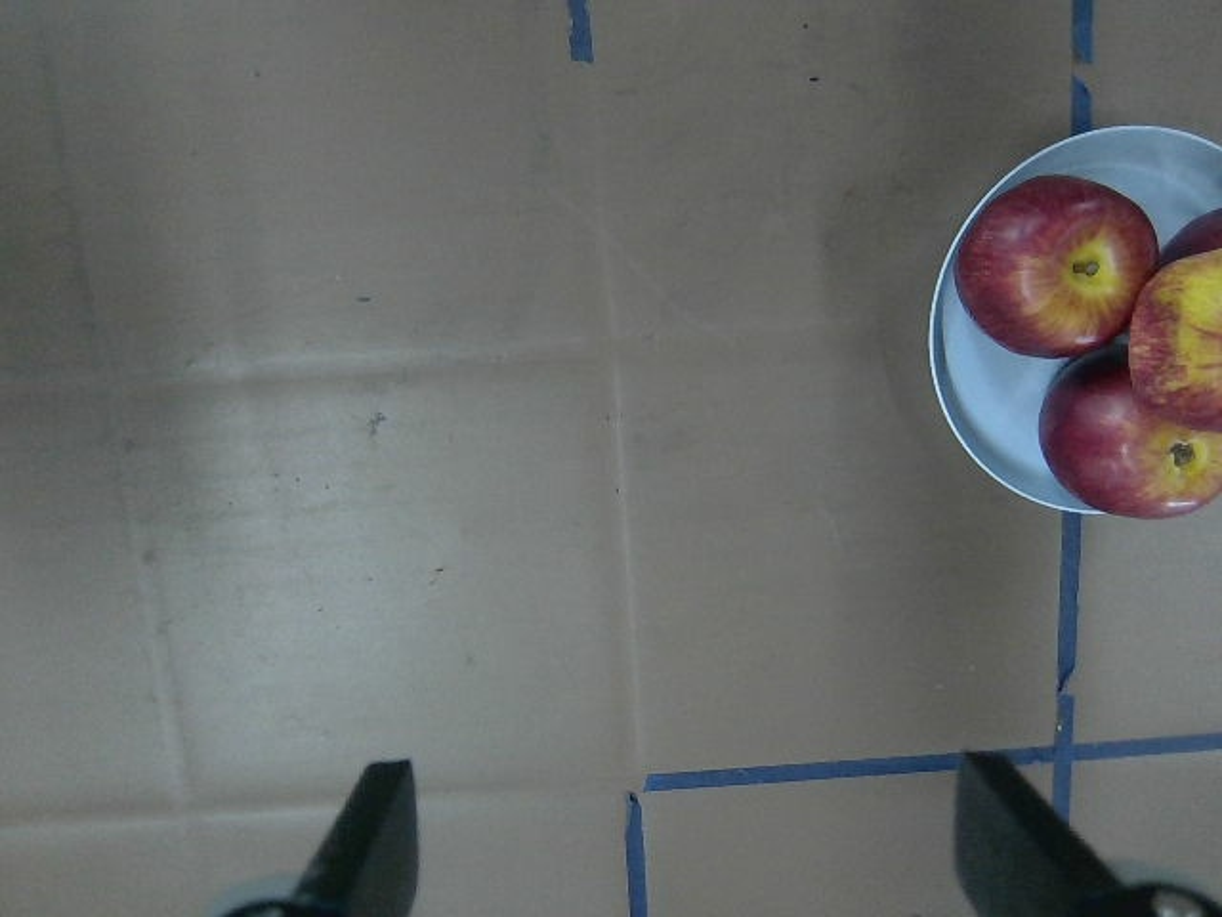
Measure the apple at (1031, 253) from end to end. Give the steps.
Real size ≈ 7.4 cm
Edges: (972, 223), (1132, 305)
Apparent size = √((1132 − 972)² + (305 − 223)²) = 180 px
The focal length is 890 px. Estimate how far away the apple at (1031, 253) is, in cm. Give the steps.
Depth = focal length × real size ÷ apparent size = 890 × 7.4 ÷ 180 = 36.6 cm
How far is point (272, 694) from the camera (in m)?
0.471
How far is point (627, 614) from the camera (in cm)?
46.6
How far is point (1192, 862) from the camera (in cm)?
50.1
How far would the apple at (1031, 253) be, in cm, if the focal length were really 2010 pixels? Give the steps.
Depth = focal length × real size ÷ apparent size = 2010 × 7.4 ÷ 180 = 82.6 cm
